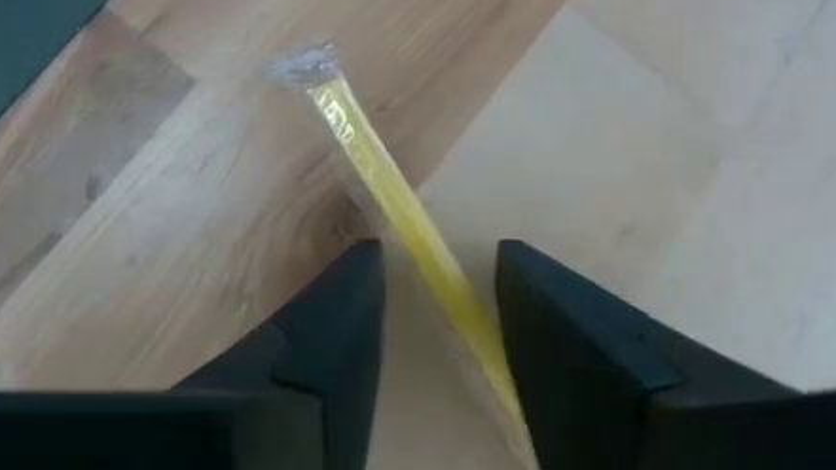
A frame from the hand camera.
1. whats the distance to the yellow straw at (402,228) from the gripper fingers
1.5 cm
